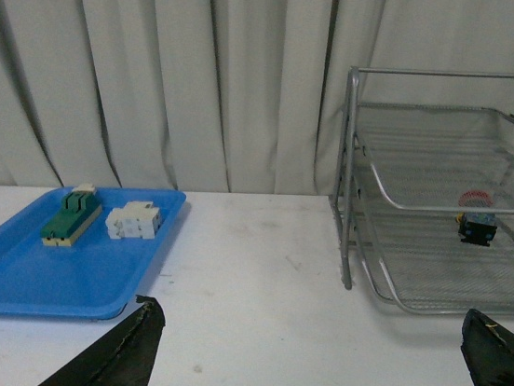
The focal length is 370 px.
The way the rack at (489, 149) must go, vertically in the frame, to land at the white blocky component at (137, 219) is down.
To be horizontally centred in the photo, the white blocky component would need to move right.
Moving the white blocky component over to the rack at (489, 149) requires a horizontal shift in the frame to the right.
